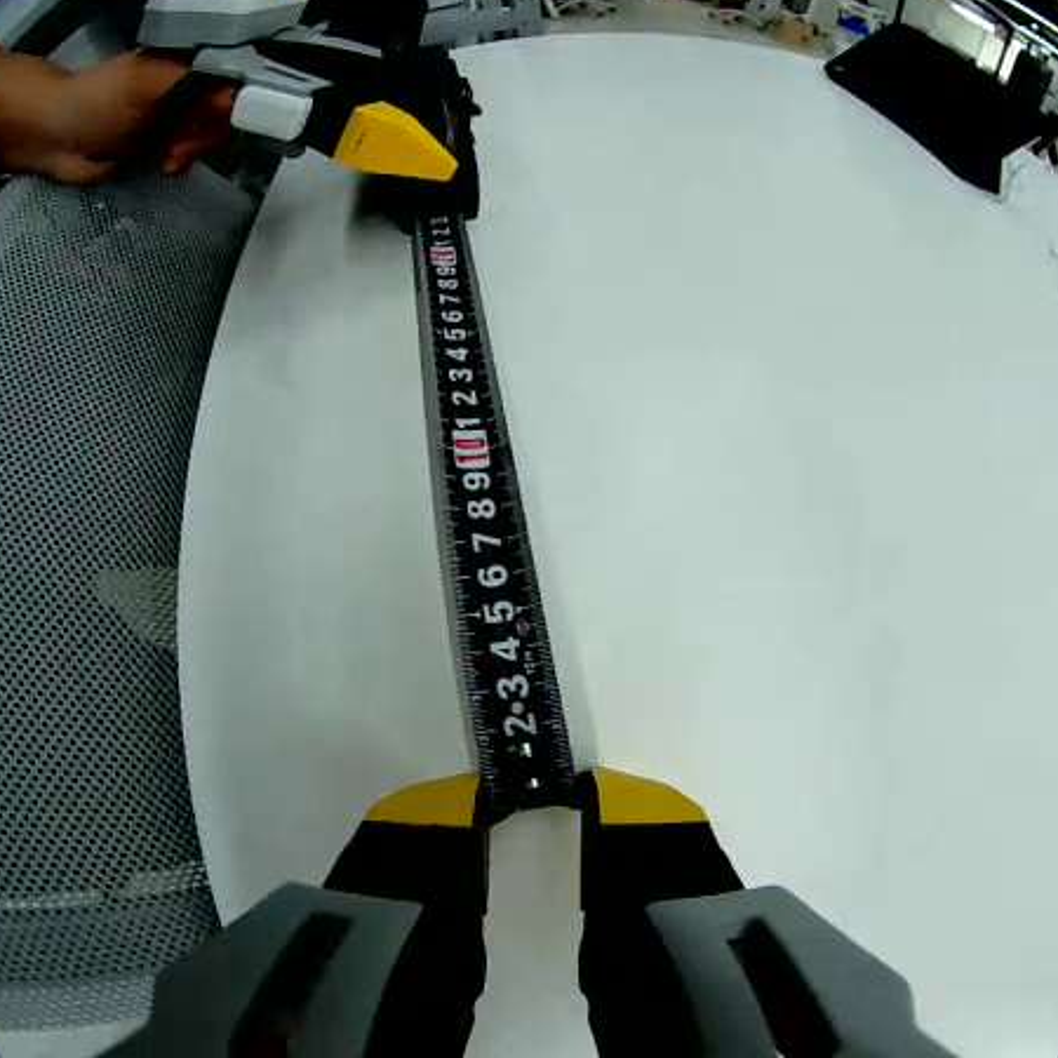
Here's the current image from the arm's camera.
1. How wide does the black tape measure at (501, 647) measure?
Approximately 21 millimetres
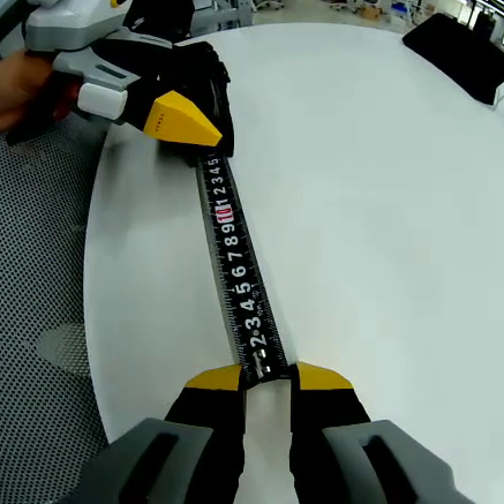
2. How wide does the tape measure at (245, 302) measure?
Approximately 23 millimetres
